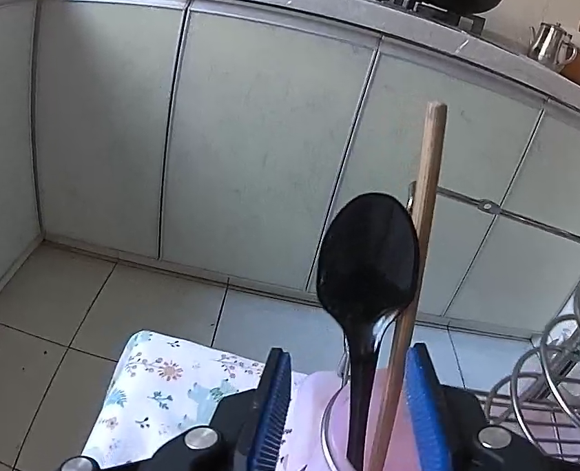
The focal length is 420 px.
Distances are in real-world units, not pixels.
The vector from the point at x=268, y=302 to the point at x=131, y=301 has a length of 14.5 in.
Of the pair the point at x=67, y=26 and the point at x=268, y=302, the one farther out is the point at x=268, y=302.
The point at x=486, y=34 sits 46.2 in from the camera.
The point at x=131, y=301 sits 39.9 in from the camera.
The point at x=386, y=275 appears at a camera distance of 5.0 in.
In this image, the depth of the point at x=253, y=312 is roughly 42.8 in.
The distance from the camera to the point at x=49, y=49 comes out to 30.9 in.
The distance from the point at x=486, y=34 to the point at x=253, y=312 is 44.7 in.
